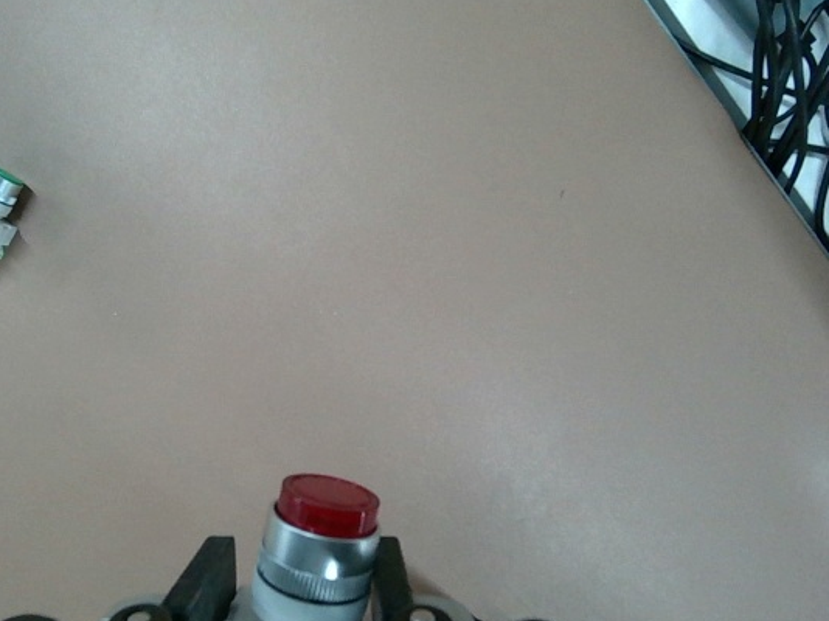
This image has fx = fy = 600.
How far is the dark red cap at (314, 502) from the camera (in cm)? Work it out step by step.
True span ≈ 2.3 cm
Edges: (279, 494), (375, 518)
Apparent span = √((375 - 279)² + (518 - 494)²) = 99 px
Distance from the camera = focal length × true span / apparent span = 600 × 2.3 / 99 = 13.9 cm
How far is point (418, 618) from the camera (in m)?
0.117
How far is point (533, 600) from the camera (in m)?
0.445
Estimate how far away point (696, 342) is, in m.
0.423
